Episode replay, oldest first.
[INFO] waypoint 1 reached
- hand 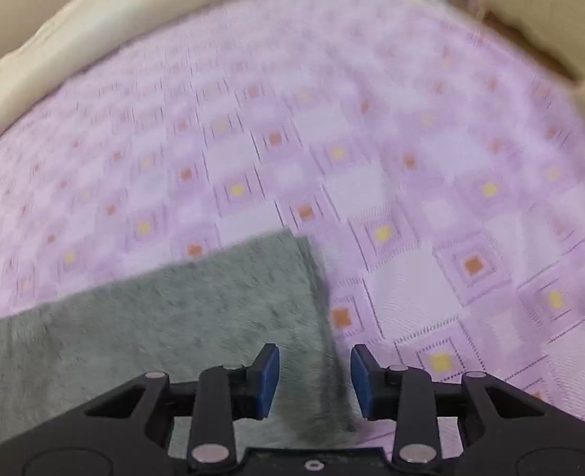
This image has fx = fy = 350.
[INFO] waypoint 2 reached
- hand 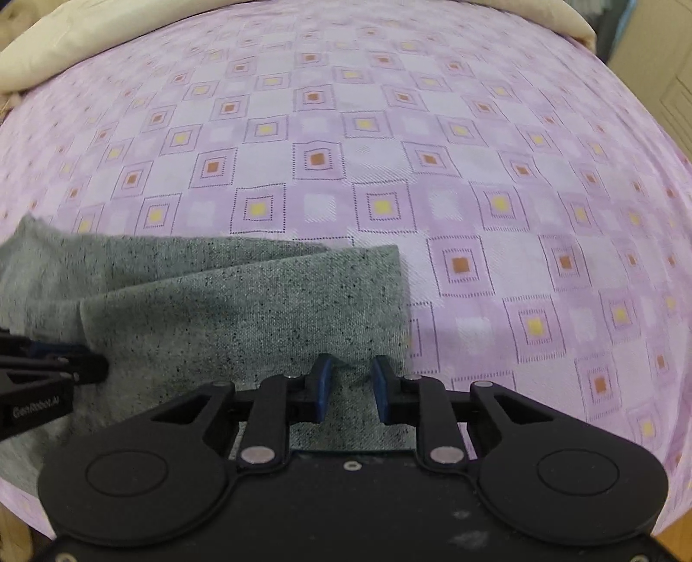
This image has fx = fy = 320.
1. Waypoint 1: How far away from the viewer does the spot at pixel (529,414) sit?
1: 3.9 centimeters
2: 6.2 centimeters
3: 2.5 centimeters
2
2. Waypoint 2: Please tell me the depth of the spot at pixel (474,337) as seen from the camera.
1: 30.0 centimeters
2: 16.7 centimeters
2
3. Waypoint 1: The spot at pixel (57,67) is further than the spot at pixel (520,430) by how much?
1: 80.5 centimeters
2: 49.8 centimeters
2
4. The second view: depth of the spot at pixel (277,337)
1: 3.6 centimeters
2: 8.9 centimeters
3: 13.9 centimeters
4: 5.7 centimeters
3
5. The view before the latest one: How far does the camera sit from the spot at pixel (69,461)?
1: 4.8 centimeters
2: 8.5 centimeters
1
